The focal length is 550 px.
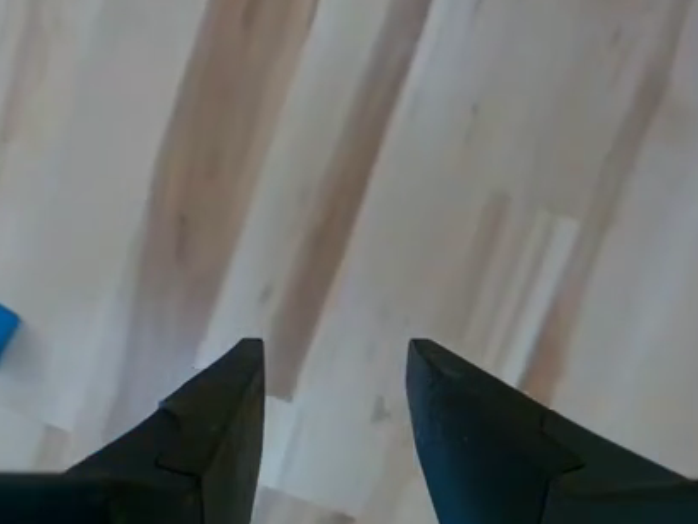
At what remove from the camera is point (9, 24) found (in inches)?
8.73

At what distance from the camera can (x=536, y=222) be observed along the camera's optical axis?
9.35 inches

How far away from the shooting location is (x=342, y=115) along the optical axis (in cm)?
23.1

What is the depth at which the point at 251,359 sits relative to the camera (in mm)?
93

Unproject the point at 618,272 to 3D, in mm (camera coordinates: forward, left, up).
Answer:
(240, -111, -4)

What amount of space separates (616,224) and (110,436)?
23.6 cm

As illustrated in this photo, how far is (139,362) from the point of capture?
0.771 feet

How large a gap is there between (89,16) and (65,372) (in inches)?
6.08

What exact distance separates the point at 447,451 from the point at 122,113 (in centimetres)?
20.1

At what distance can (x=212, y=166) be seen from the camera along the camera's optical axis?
0.755 feet

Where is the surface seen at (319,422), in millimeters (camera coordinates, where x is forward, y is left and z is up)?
(240, 13, -70)

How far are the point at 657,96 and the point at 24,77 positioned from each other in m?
0.263

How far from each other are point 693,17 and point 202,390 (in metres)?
0.249

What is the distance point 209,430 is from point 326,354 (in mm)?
172

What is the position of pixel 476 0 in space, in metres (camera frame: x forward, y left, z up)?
(0.230, -0.051, 0.105)

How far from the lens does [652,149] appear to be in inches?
9.33

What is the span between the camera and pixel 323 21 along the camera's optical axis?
0.228 m

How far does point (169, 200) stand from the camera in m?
0.230
